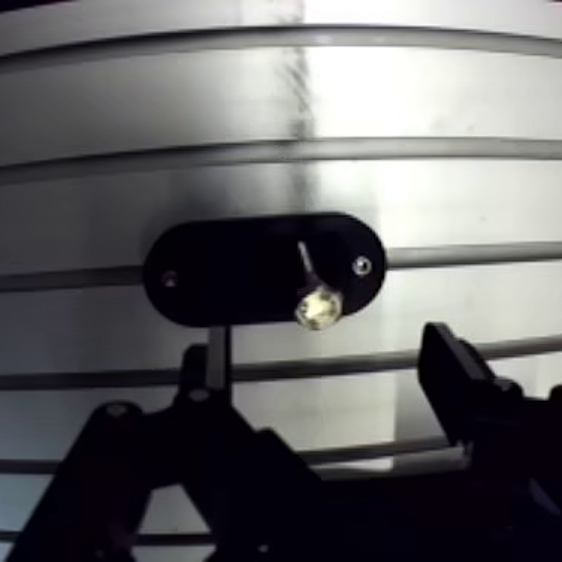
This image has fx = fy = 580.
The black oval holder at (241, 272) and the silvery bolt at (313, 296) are 50 mm apart.
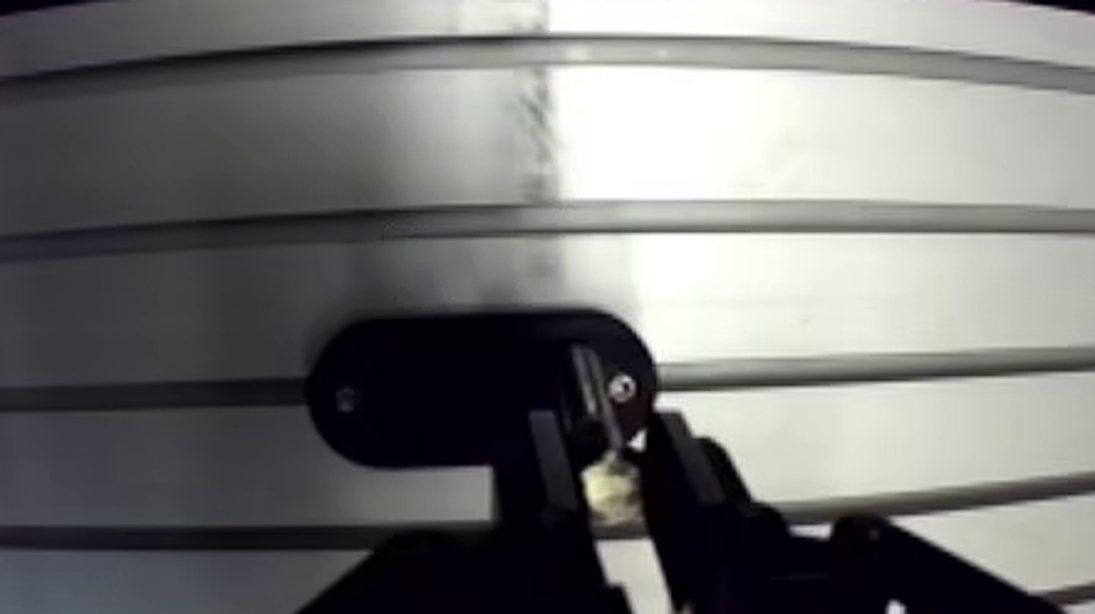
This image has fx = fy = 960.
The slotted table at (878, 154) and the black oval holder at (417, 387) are 162 mm apart.
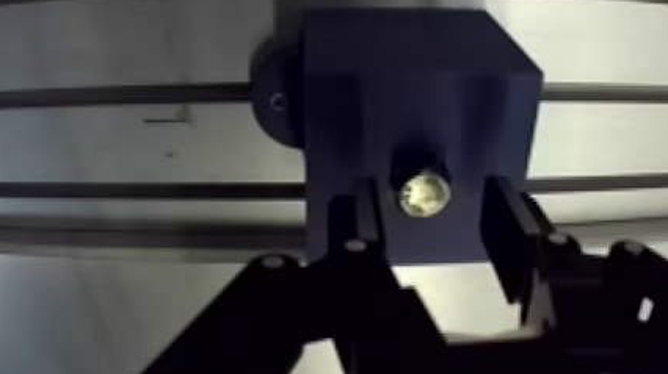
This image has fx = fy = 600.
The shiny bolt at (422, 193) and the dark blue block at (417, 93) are 30 mm apart.
